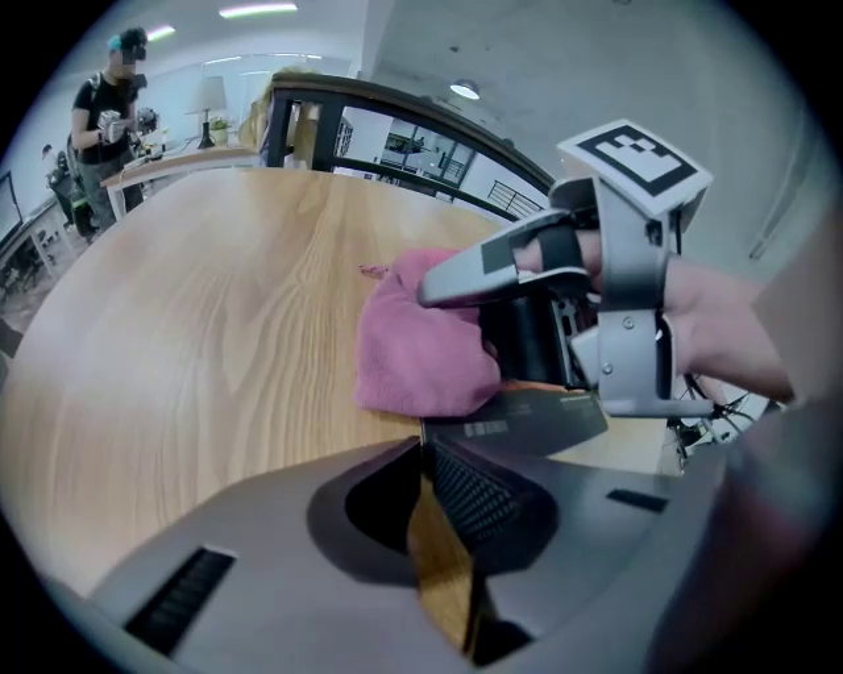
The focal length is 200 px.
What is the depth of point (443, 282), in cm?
11.8
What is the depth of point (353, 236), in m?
0.219
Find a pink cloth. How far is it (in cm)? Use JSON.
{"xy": [423, 361], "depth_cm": 11.0}
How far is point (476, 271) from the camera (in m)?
0.102
